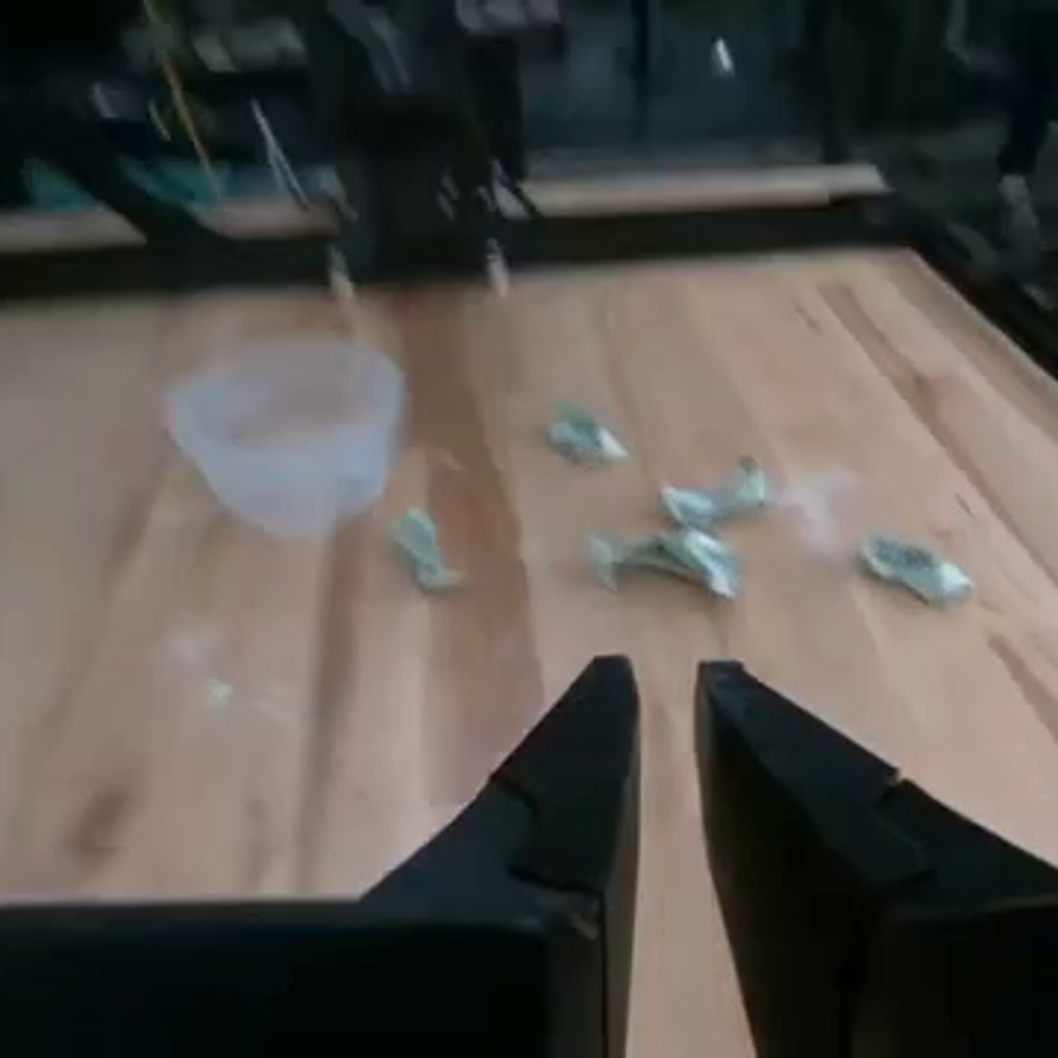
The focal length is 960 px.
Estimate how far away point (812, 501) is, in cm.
45.6
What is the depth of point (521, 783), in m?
0.07
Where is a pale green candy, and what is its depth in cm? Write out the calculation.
Pixel: (900, 562)
Opposite edges: (865, 545), (968, 596)
Span in the image = √((968 - 865)² + (596 - 545)²) = 115 px
Physical span ≈ 4.7 cm
Distance from the camera = focal length · physical span / span in the image = 960 · 4.7 / 115 = 39.2 cm
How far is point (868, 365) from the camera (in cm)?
56.4
